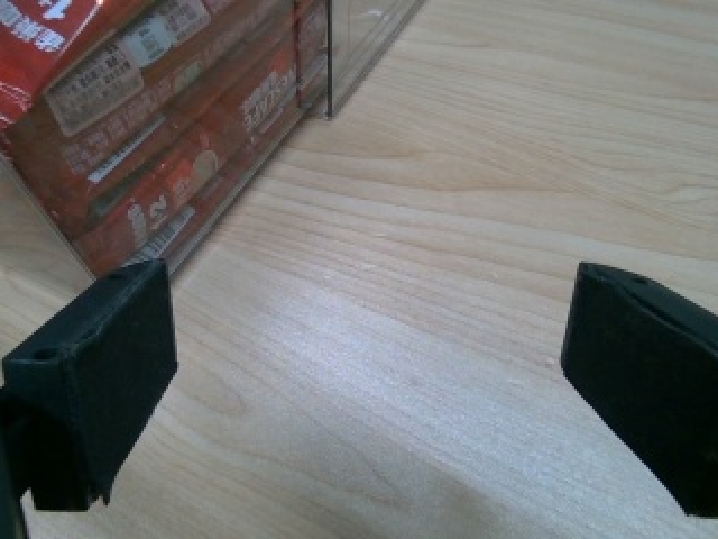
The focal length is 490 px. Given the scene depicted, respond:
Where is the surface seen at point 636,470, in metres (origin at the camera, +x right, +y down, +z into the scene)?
(0.074, 0.054, 0.134)

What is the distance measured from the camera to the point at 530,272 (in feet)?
0.564

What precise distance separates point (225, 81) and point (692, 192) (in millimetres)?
182

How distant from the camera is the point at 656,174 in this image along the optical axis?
206mm

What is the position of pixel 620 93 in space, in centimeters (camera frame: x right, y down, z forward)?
(12.5, -8.4, 24.1)

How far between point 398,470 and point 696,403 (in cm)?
7.9

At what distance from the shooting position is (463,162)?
0.206 m

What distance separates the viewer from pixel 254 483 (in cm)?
12.6

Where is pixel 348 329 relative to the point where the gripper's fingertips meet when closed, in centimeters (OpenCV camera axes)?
(-0.5, 1.0, 4.3)

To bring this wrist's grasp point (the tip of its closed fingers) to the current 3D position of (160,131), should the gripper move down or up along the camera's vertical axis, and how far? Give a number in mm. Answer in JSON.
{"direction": "up", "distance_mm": 47}

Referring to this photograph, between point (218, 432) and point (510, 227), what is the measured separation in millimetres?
124

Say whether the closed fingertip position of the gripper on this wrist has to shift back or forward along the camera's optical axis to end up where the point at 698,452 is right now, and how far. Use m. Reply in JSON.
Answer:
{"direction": "back", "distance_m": 0.043}

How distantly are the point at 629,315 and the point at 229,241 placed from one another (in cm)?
13.1

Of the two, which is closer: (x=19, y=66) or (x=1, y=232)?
(x=19, y=66)

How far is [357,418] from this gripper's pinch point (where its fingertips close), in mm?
42

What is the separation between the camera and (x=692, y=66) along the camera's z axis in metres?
0.259

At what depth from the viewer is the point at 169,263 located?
157 mm

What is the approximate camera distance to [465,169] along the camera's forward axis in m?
0.204

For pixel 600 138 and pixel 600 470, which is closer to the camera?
pixel 600 470

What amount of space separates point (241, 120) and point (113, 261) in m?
0.066

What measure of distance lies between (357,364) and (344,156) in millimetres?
96

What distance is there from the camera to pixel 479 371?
149 mm

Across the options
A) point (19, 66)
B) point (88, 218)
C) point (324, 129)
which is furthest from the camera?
point (324, 129)

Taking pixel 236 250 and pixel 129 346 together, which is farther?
pixel 236 250

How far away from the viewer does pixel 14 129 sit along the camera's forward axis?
3.63 inches

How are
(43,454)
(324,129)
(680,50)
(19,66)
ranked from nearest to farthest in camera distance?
(43,454)
(19,66)
(324,129)
(680,50)

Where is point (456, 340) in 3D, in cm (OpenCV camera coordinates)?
(3.0, 2.2, 15.5)
